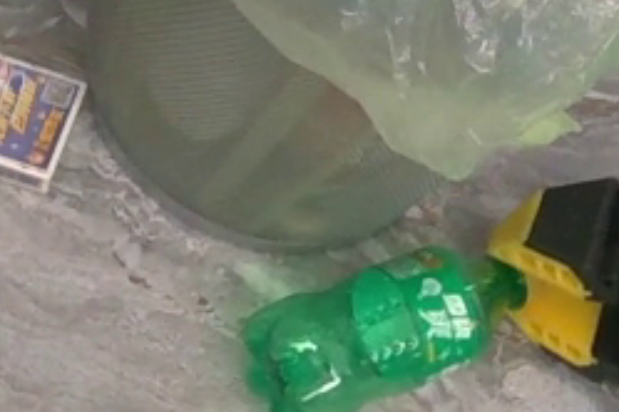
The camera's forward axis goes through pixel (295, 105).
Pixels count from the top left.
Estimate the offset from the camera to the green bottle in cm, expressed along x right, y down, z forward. (3.3, 10.5, 43.9)
